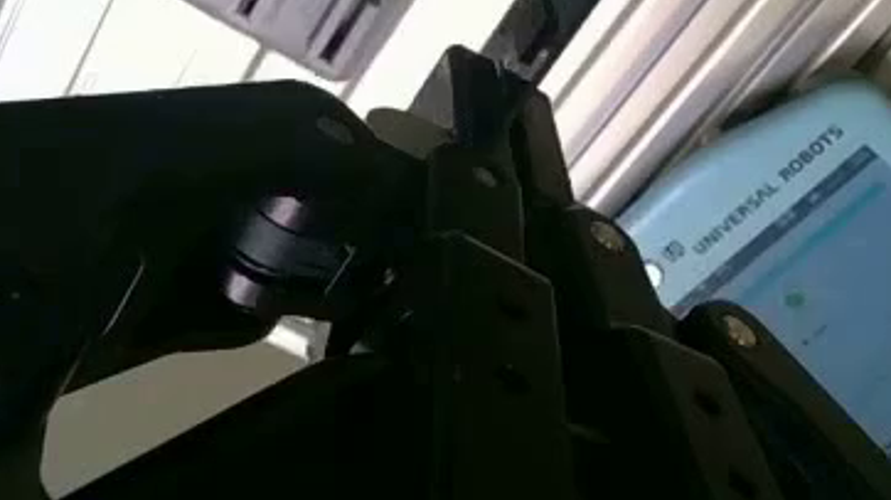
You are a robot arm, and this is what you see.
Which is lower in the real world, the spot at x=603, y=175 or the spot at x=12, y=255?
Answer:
The spot at x=603, y=175 is lower.
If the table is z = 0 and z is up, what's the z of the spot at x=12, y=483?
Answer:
It's 32.4 centimeters up.
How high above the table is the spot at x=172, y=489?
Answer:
It's 32.6 centimeters up.
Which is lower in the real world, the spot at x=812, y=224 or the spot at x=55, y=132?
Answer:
The spot at x=812, y=224 is lower.
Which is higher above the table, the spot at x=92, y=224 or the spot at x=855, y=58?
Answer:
It's the spot at x=92, y=224.
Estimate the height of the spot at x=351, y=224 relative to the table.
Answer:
Its height is 28.4 centimeters.
